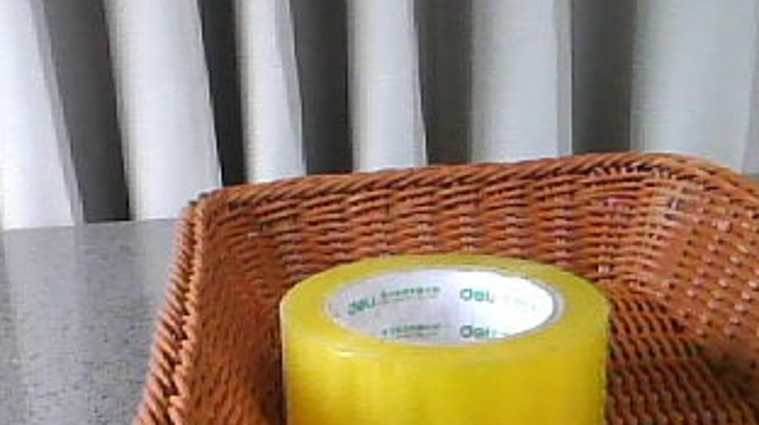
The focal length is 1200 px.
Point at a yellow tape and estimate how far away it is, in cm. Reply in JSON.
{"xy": [441, 372], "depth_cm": 35.3}
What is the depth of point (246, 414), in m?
0.402
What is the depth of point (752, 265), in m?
0.466
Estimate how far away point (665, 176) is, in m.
0.549
